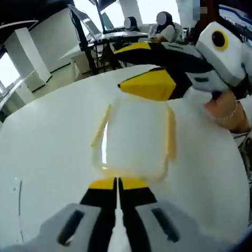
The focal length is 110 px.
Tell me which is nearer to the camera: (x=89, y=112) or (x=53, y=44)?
(x=89, y=112)

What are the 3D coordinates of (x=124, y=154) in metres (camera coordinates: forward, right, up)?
(0.196, -0.002, -0.052)

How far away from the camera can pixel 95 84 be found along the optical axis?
381mm

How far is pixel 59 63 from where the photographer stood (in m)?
3.22

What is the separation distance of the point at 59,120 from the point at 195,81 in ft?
1.11

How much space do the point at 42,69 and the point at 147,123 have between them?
4.11 m

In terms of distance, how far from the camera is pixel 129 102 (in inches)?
11.11

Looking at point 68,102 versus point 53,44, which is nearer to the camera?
point 68,102

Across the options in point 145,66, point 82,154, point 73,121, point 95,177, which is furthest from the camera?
point 145,66

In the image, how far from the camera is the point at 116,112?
265 mm

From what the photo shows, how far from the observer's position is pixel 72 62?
174.8 cm

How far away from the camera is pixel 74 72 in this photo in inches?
71.44

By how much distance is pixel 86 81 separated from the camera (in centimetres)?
41.4

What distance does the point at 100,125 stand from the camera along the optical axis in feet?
0.82

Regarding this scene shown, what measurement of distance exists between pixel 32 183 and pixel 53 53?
4.63 meters

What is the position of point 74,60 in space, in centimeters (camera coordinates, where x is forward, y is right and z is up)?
(177.9, -101.6, 133.3)

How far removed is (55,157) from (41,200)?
4.50 inches
